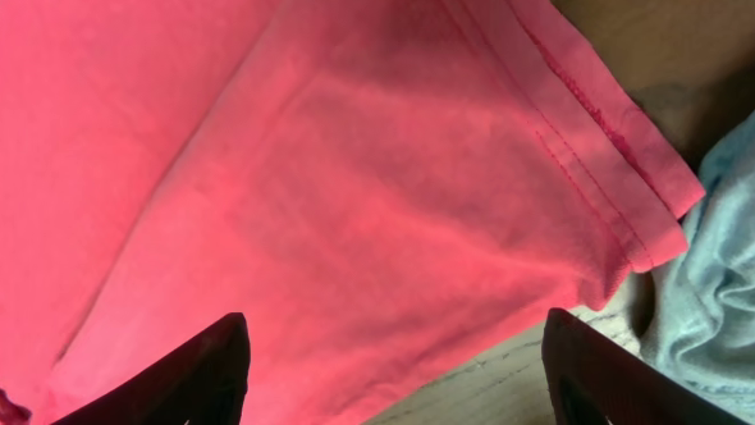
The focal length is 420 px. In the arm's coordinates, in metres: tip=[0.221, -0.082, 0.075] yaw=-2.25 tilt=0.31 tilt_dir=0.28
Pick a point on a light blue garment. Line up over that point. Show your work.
Light blue garment: at (724, 339)
Spot straight below the gripper: (444, 227)
Offset right in the picture ≈ 0.105 m
Offset up in the picture ≈ -0.032 m
Picture right, in the arm's axes = (cos(yaw), sin(yaw)) = (cos(-2.25), sin(-2.25)) = (-0.628, -0.778)
Picture up, in the arm's axes = (-sin(yaw), cos(yaw)) = (0.778, -0.628)
Move = offset right · picture right + offset up · picture up = 0.105 · (-0.628, -0.778) + (-0.032) · (0.778, -0.628) = (-0.091, -0.062) m
Target = tip + move = (0.221, -0.082) + (-0.091, -0.062) = (0.130, -0.144) m
Length of the move = √((-0.091)² + (-0.062)²) = 0.110 m
Lined up to begin with (within 0.02 m)? 0.110 ≥ 0.02, so no
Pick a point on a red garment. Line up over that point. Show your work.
Red garment: at (333, 149)
Spot straight below the gripper: (444, 227)
Offset right in the picture ≈ -0.049 m
Offset up in the picture ≈ 0.031 m
Picture right, in the arm's axes = (cos(yaw), sin(yaw)) = (cos(-2.25), sin(-2.25)) = (-0.628, -0.778)
Picture up, in the arm's axes = (-sin(yaw), cos(yaw)) = (0.778, -0.628)
Move = offset right · picture right + offset up · picture up = -0.049 · (-0.628, -0.778) + 0.031 · (0.778, -0.628) = (0.055, 0.019) m
Target = tip + move = (0.221, -0.082) + (0.055, 0.019) = (0.276, -0.063) m
Length of the move = √(0.055² + 0.019²) = 0.058 m
Lined up to begin with (within 0.02 m)? 0.058 ≥ 0.02, so no
